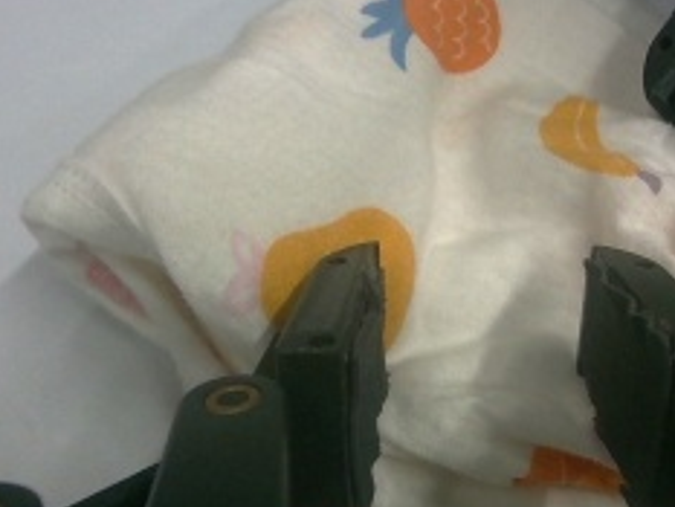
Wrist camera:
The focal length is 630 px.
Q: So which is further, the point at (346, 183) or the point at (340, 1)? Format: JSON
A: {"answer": "point at (340, 1)"}
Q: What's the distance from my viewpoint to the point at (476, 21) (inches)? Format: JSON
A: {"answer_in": 5.6}
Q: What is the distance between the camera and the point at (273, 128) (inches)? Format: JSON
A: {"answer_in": 4.0}
